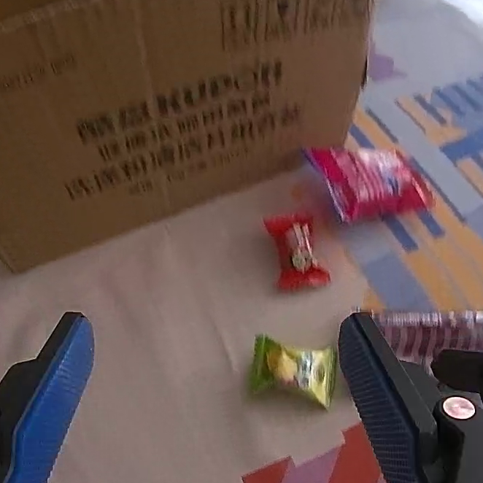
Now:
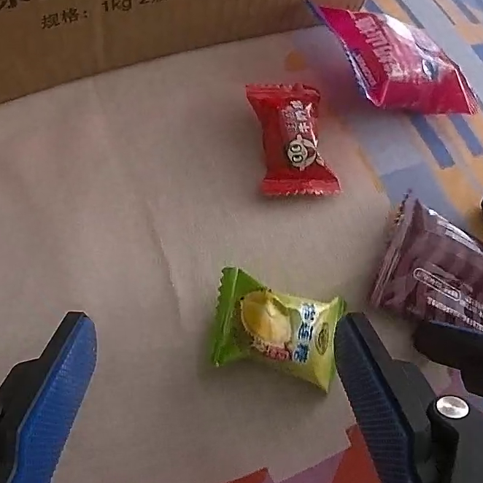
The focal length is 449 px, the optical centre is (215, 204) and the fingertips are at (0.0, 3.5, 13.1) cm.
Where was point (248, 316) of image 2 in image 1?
[271, 362]
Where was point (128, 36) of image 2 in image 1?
[184, 193]
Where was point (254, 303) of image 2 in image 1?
[274, 354]
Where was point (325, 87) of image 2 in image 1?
[317, 210]
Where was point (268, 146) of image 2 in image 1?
[281, 256]
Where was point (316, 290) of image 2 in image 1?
[316, 345]
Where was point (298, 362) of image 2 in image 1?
[304, 388]
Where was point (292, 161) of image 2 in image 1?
[296, 267]
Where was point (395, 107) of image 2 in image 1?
[367, 218]
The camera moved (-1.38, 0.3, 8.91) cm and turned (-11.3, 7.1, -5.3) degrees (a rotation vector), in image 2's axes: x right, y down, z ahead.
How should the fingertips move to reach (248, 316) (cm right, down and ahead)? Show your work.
Match in image 1: (271, 362)
Lens distortion: too large to triangulate
Estimated depth ≈ 12.1 cm
Right of the camera = (x - centre x) * depth / focal length = (248 - 215) * 12.1 / 449 = 0.9 cm
Down from the camera = (y - centre y) * depth / focal length = (316 - 204) * 12.1 / 449 = 3.0 cm
From the fingertips = (right, down, depth) - fingertips = (0.9, 3.0, 12.1) - (0.0, 3.5, 13.1) = (0.9, -0.5, -1.0) cm
If I closed now, would that point be between the fingertips? yes
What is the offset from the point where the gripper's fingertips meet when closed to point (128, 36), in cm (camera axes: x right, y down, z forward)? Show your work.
Match in image 1: (184, 193)
Lens distortion: too large to triangulate
Estimated depth ≈ 15.6 cm
Right of the camera ≈ -3.2 cm
Down from the camera ≈ -6.2 cm
From the fingertips = (right, down, depth) - fingertips = (-3.2, -6.2, 15.6) - (0.0, 3.5, 13.1) = (-3.2, -9.7, 2.5) cm
If I closed now, would that point be between the fingertips? no
